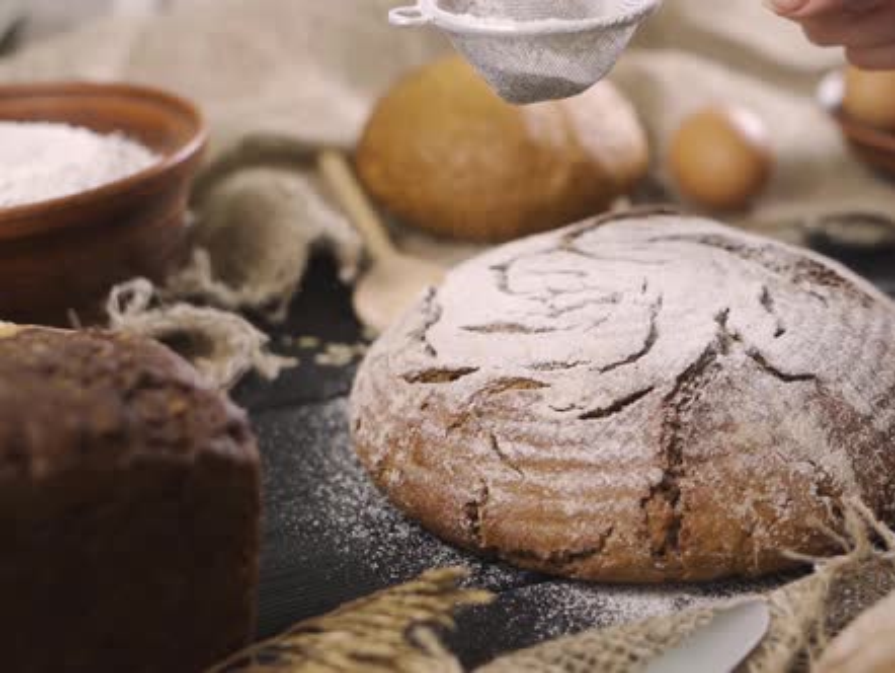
The span of the bread roll in background at (497,155) along its longest direction is 0.149 metres.
